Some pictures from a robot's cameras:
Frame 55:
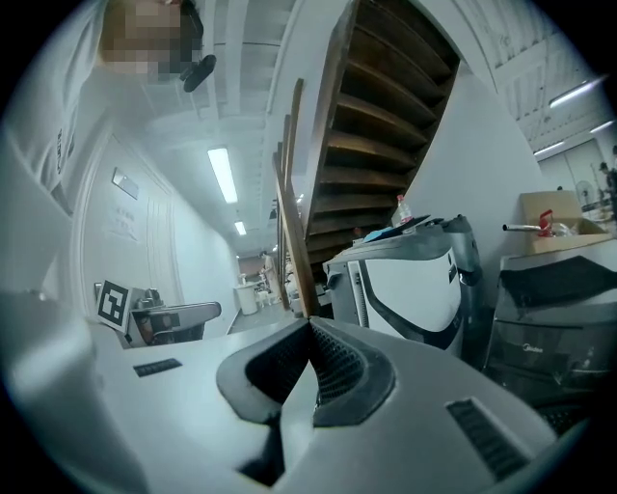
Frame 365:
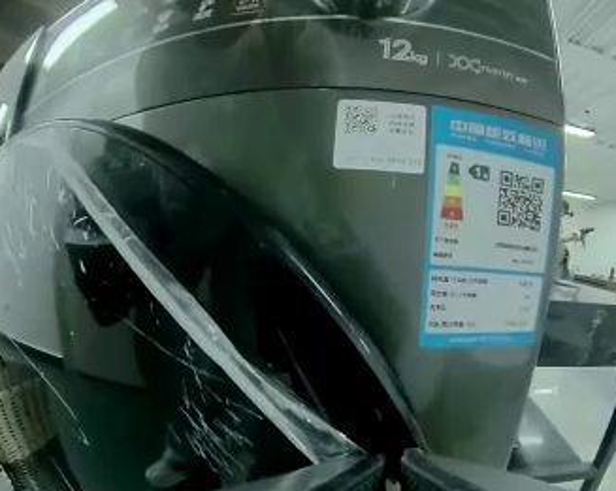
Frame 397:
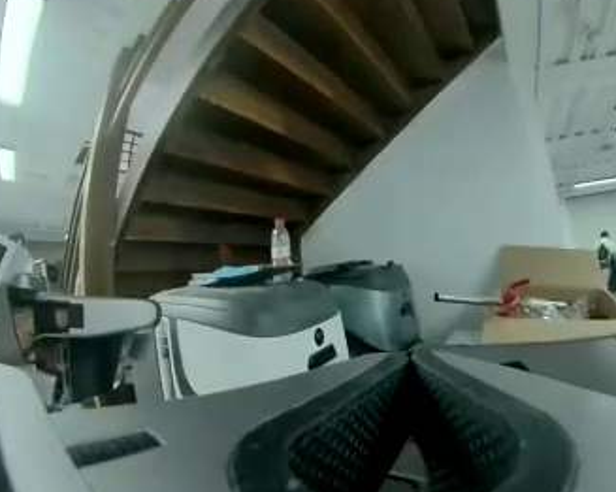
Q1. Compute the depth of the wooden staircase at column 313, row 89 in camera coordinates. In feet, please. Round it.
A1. 4 ft

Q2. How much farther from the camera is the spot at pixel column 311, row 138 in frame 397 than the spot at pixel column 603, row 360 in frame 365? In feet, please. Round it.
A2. 4 ft

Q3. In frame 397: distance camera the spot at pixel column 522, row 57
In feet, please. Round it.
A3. 4 ft

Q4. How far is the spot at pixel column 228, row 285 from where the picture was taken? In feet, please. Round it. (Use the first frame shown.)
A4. 10 ft

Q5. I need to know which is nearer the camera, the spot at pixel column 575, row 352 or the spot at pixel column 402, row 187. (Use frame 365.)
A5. the spot at pixel column 402, row 187

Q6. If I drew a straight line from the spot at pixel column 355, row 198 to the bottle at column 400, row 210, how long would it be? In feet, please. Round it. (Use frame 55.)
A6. 2 ft

